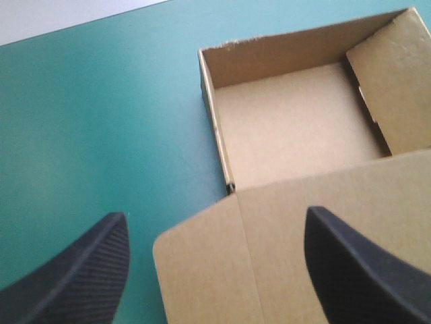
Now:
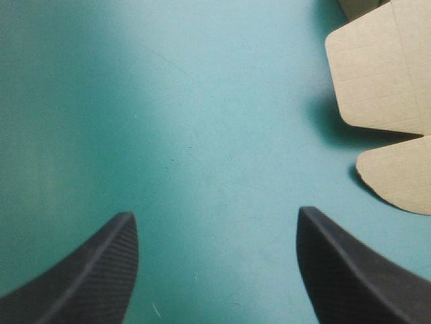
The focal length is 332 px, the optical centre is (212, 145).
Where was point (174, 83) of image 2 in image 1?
[171, 174]
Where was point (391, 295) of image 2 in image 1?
on the gripper
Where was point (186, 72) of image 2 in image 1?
[184, 161]
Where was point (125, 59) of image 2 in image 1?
[118, 143]
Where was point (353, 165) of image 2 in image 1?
hidden
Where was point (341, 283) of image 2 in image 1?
on the gripper
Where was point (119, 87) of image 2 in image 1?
[111, 179]
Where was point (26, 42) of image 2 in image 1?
[9, 120]
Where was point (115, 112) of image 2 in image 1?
[107, 211]
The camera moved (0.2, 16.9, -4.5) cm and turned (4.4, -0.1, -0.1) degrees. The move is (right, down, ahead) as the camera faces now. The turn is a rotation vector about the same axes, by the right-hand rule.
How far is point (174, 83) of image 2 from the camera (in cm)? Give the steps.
Same point in image 1: (171, 174)
Lens distortion: small
With the camera's turn undone = (171, 174) rotated by (-4.4, 0.1, 0.1) degrees = (171, 200)
Disparity in y = 200 - 83 = 117 px
Pixels from centre = 200 - 145 = 55 px
Depth = (focal length * move down - pixels from centre * move ahead) / disparity = (332 * 16.9 - 55 * (-4.5)) / 117 = (5610.8 - (-247.5)) / 117 = 5858.3 / 117 = 50.1 cm
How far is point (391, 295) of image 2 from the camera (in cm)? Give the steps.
Same point in image 1: it moves with the camera, so can't triangulate
Depth by eye: about 6.6 cm
